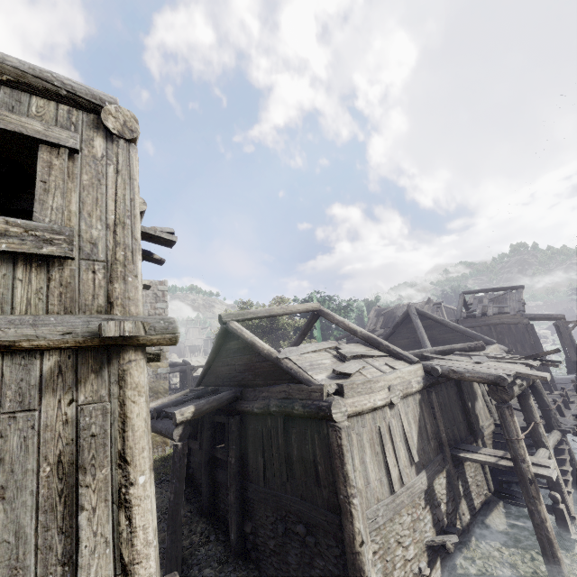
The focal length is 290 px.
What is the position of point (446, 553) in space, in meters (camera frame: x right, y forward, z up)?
(4.49, 8.20, -7.52)

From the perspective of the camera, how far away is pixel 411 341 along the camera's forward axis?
65.7ft

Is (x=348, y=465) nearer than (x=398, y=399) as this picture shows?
Yes

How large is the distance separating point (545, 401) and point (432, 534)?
7266mm

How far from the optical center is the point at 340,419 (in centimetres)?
712

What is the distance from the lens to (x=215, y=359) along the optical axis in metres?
12.2

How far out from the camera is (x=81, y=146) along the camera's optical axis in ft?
10.5

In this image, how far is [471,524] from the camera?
30.6ft

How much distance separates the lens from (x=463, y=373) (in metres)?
9.45

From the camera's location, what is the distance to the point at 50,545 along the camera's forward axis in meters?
2.17

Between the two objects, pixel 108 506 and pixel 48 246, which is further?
pixel 48 246

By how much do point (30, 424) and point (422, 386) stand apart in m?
10.2

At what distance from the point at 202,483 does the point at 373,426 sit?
7.47 m

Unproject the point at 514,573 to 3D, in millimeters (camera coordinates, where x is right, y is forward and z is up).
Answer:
(6171, 7883, -7797)

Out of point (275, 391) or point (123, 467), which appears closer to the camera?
point (123, 467)

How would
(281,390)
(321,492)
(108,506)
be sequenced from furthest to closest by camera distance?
(281,390) > (321,492) > (108,506)

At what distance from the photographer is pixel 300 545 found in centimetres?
743

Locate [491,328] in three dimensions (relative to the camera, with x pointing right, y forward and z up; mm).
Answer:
(16868, 23938, -3329)

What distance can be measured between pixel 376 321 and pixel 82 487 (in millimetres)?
32646

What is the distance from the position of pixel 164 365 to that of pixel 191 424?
6225 mm

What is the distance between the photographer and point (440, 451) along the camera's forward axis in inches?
379

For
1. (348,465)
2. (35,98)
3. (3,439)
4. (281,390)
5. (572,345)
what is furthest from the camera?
(572,345)

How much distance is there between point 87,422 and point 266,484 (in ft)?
26.1
